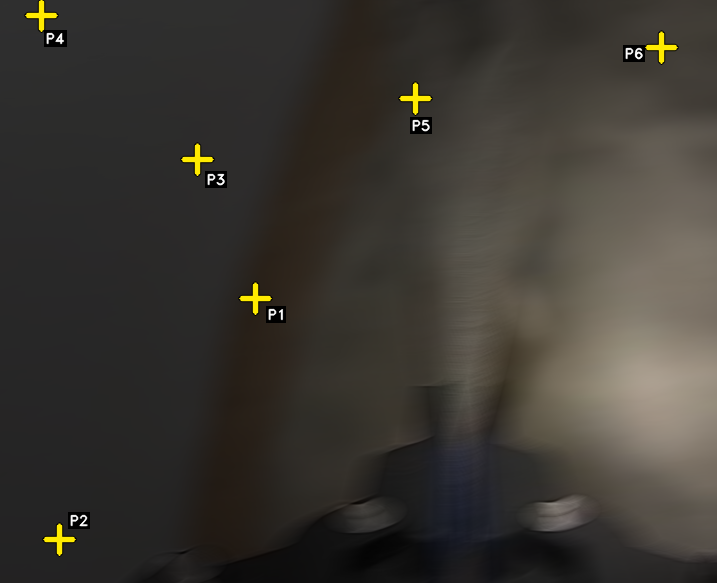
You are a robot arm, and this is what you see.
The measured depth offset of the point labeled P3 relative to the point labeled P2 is 7.7 centimeters.
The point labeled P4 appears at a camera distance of 32.4 centimeters.
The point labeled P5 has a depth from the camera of 16.9 centimeters.
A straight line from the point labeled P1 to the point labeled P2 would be 21.6 centimeters long.
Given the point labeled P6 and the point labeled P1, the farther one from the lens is the point labeled P1.
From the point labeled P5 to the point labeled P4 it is 31.1 centimeters.
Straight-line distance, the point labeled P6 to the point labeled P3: 32.6 centimeters.
